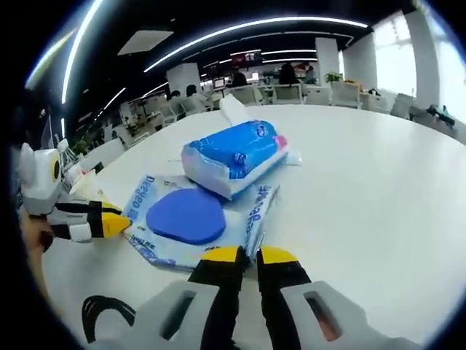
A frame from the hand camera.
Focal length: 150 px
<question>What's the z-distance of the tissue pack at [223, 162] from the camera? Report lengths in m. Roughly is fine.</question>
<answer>0.17 m.</answer>
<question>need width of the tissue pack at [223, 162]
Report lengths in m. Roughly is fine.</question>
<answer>0.08 m.</answer>
